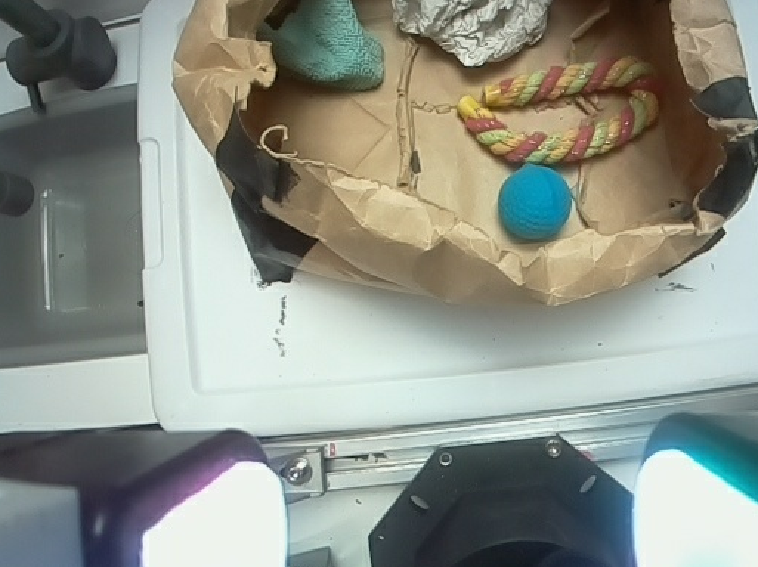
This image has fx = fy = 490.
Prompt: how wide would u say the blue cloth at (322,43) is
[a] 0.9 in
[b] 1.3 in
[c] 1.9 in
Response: [c] 1.9 in

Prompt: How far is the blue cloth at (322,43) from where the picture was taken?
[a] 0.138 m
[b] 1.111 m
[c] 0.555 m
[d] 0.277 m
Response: [d] 0.277 m

